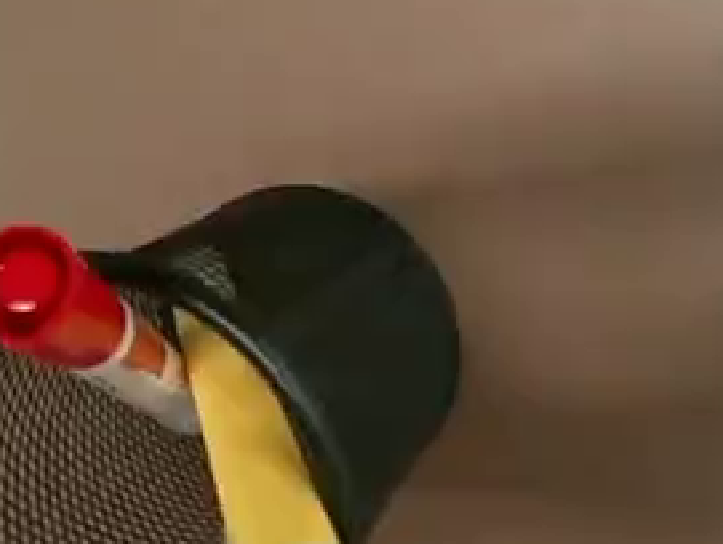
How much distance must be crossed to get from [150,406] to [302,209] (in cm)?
5.7

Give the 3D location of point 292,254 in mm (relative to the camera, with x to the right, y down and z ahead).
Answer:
(-14, -3, 205)

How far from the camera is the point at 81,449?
0.23 meters

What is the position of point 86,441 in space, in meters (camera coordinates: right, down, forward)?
(-0.063, 0.039, 0.234)

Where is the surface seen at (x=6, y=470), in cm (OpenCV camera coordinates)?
(-7.3, 4.1, 20.9)

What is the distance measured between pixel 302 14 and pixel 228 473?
4.71 inches

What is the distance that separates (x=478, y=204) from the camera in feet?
0.80

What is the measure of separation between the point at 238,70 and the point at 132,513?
0.11 meters

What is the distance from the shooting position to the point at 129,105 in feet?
0.86

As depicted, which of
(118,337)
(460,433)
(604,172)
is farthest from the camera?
(460,433)

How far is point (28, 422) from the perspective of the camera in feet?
0.71

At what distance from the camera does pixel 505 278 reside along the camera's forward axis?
245 millimetres

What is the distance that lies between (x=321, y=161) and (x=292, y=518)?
0.377ft

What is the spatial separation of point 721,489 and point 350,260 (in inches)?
4.10

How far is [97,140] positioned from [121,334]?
0.12 metres

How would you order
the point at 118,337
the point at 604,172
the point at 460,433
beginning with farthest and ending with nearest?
1. the point at 460,433
2. the point at 604,172
3. the point at 118,337

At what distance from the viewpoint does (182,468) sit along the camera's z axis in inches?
9.89

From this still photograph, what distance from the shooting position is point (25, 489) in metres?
0.21

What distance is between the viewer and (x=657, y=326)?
0.24 metres

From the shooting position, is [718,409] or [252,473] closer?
[252,473]

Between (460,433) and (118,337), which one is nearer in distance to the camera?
(118,337)

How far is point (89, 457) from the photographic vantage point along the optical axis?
234 millimetres
